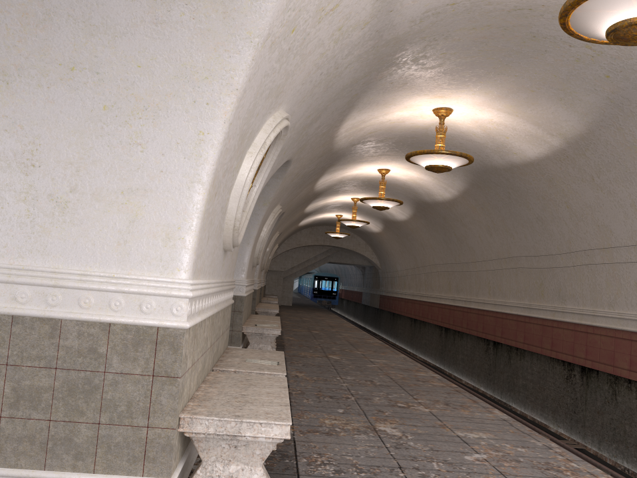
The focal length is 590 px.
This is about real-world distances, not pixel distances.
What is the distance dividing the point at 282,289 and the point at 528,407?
19.3 m

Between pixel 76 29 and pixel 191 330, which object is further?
pixel 191 330

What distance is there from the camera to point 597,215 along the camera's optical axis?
8.90 m

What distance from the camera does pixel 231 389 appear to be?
156 inches

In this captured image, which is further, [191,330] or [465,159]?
[465,159]

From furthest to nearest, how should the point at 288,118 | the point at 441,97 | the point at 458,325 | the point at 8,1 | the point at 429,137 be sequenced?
the point at 458,325 > the point at 429,137 > the point at 441,97 > the point at 288,118 > the point at 8,1

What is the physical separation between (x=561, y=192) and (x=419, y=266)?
442 inches

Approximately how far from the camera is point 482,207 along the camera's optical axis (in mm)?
12766

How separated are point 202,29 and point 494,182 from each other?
929 cm

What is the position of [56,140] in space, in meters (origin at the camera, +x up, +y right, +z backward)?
(0.52, -1.37, -3.09)

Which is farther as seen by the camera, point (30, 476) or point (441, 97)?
point (441, 97)

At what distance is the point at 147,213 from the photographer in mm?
3148

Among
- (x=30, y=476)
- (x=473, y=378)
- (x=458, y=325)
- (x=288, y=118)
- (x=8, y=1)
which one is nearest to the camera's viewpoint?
(x=8, y=1)

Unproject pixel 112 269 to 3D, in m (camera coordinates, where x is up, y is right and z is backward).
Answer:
(-0.16, -1.09, -3.12)

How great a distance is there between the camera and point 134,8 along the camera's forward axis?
2788 mm

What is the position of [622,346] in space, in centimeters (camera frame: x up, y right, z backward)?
(-158, 445, -863)

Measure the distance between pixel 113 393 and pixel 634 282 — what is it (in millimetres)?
7713

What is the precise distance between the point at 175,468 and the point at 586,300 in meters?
8.34

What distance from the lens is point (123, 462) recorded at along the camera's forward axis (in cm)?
305

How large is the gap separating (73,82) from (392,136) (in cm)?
795

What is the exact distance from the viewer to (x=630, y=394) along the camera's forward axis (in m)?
8.49

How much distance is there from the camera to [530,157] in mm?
9423

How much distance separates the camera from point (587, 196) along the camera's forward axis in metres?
8.88
